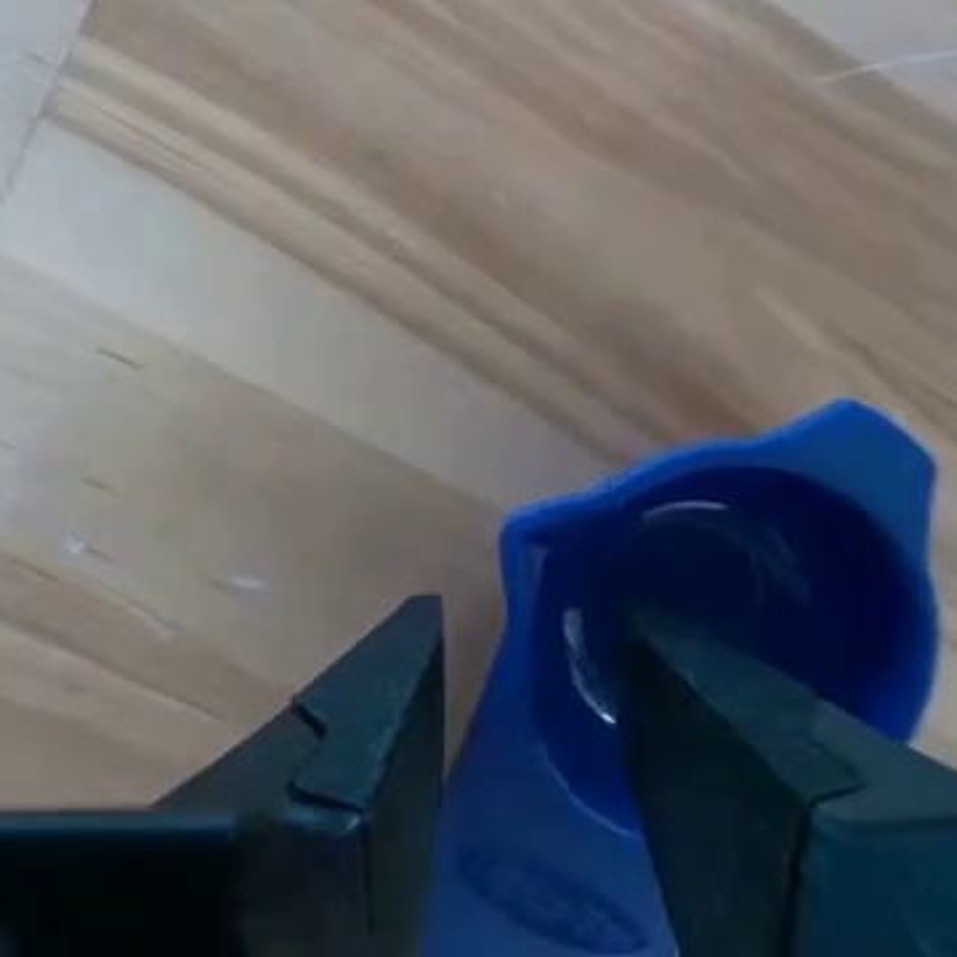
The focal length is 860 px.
Give the horizontal offset in the image from the fingertips to the blue cup. Answer in cm. Digits only. Count left as positive.
-3.0
What vertical correction in the tool frame aligns the tool tip with the blue cup? Answer in cm. Digits only. Count down as positive.
-0.8
